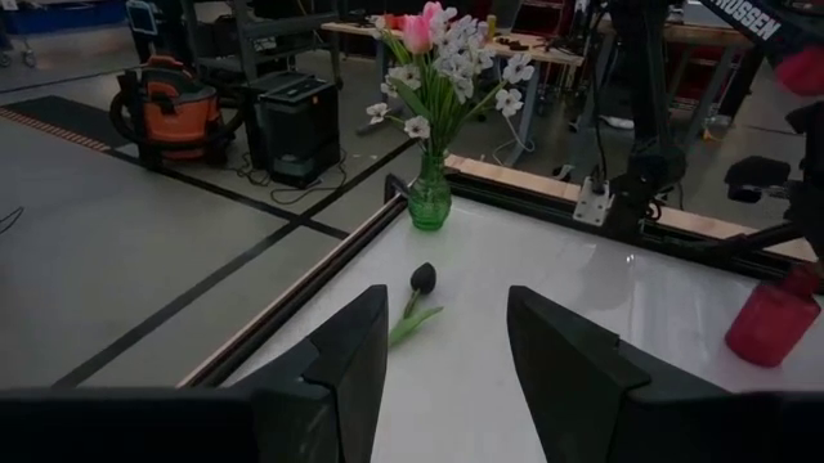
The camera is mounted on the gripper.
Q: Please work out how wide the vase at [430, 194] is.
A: The true width of the vase at [430, 194] is 6.6 cm.
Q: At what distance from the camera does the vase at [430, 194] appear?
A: In camera coordinates, the vase at [430, 194] has a depth of 67.8 cm.
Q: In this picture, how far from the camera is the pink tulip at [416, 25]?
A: The pink tulip at [416, 25] appears at a camera distance of 50.5 cm.
